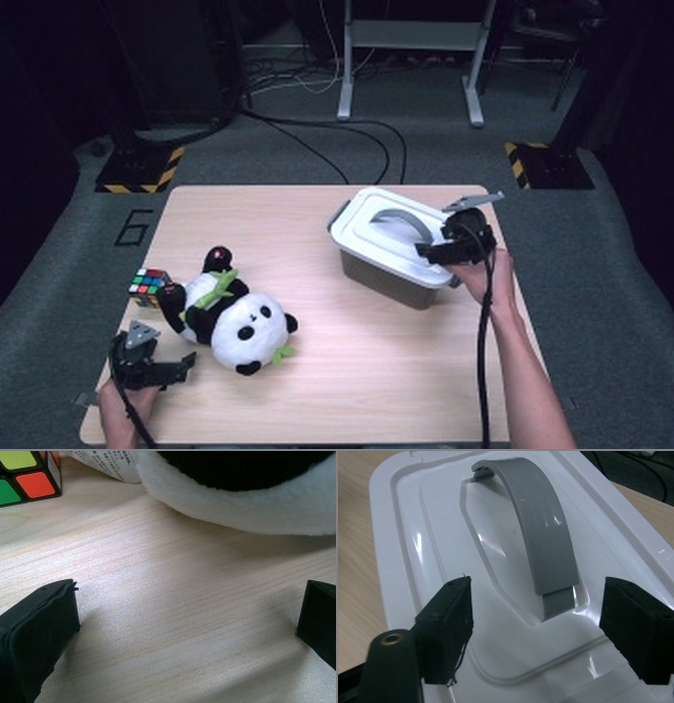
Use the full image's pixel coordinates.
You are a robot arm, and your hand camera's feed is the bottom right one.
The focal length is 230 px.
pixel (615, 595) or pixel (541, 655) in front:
pixel (615, 595)
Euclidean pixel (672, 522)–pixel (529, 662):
292 millimetres
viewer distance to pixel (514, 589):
221 millimetres
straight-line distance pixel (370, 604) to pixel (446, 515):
140 millimetres
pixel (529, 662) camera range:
190 millimetres
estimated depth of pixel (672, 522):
312 millimetres
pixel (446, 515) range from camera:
265 millimetres
